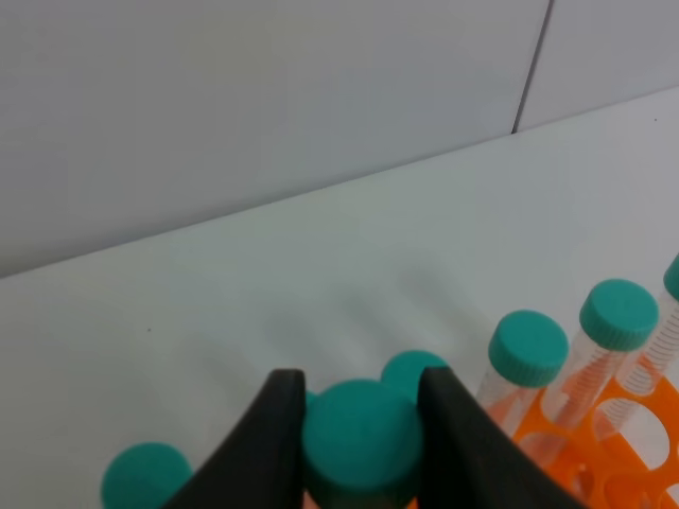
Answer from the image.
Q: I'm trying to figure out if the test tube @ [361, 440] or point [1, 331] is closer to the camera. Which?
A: That would be the test tube @ [361, 440].
